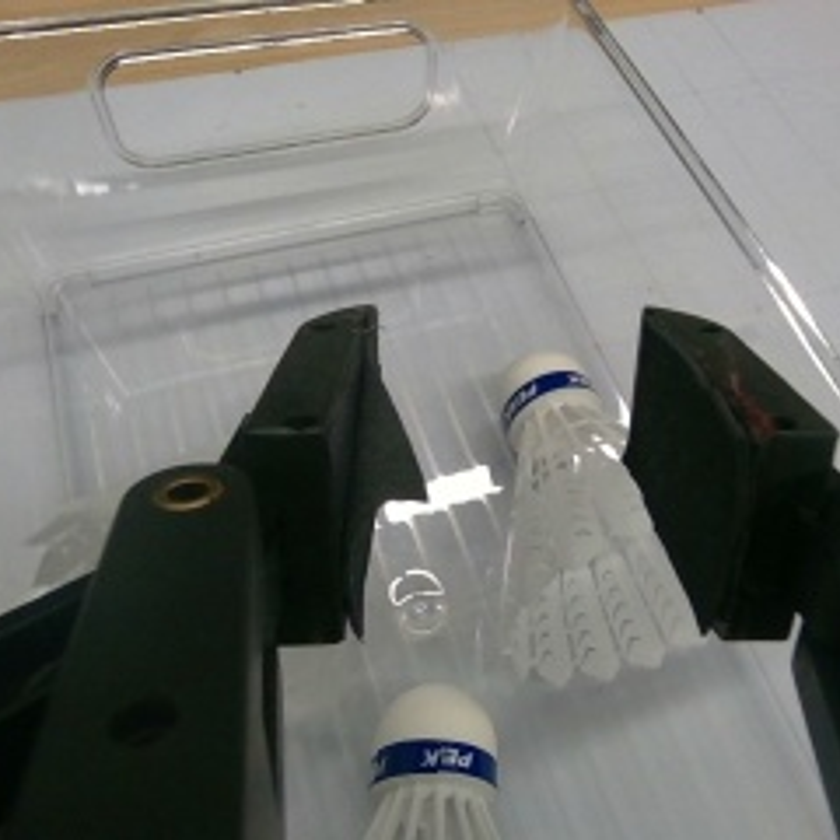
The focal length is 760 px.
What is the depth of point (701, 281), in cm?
25.4
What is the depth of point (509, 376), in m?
0.196
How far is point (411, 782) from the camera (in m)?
0.140
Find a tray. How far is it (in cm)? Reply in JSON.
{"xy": [197, 173], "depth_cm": 25.2}
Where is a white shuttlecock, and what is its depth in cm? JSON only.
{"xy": [435, 764], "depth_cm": 14.2}
